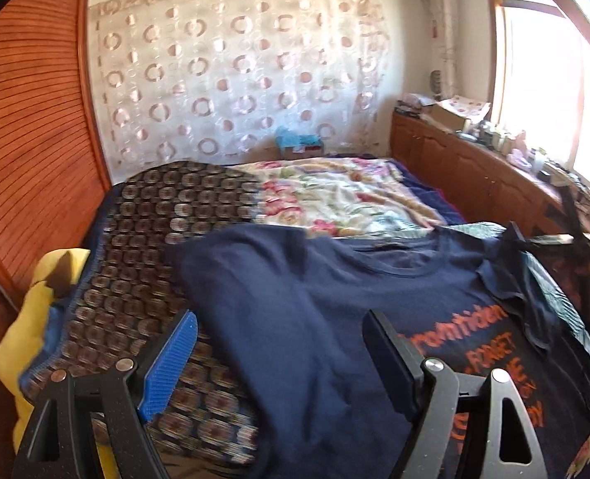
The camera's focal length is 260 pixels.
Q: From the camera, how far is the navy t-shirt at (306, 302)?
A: 0.24 metres.
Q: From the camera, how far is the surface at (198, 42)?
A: 1.28 metres.
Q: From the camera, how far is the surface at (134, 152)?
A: 1.62 metres.
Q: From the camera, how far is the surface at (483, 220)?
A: 1.27 metres.
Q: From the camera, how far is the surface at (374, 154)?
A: 2.13 metres.
